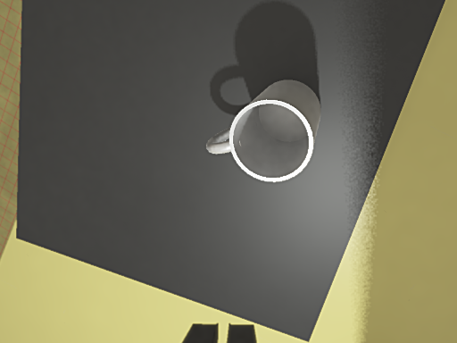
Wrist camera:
> How far in front of the tool tip does the mug sit along the gripper's pointing direction, ignoring sideways offset?
A. 316 mm B. 643 mm
A
> Must the end effector translate rightward to align with the mug?
A. Yes B. No
A
> left/right + up/down from the gripper axis to the spot at (358, 105)
A. right: 108 mm, then down: 22 mm B. right: 108 mm, then up: 22 mm C. left: 108 mm, then down: 22 mm D. left: 108 mm, then up: 22 mm
B
> Can you confirm the jaws are lined up with the spot at (223, 113) to within 20 mm?
A. Yes B. No
B
> What's the image-vertical offset of the spot at (274, 96) from the gripper's line in the wrist camera?
A. up: 42 mm B. down: 42 mm
A
> The gripper needs to line up with the spot at (274, 96); what side-to-side move does that take?
A. right: 21 mm B. left: 21 mm
A
> How far forward until the jaws are level with the spot at (358, 105)?
A. 145 mm B. 631 mm C. 302 mm D. 69 mm
C
> Still short of the spot at (274, 96) after the jaws advance 90 mm straight ahead?
A. No B. Yes
B
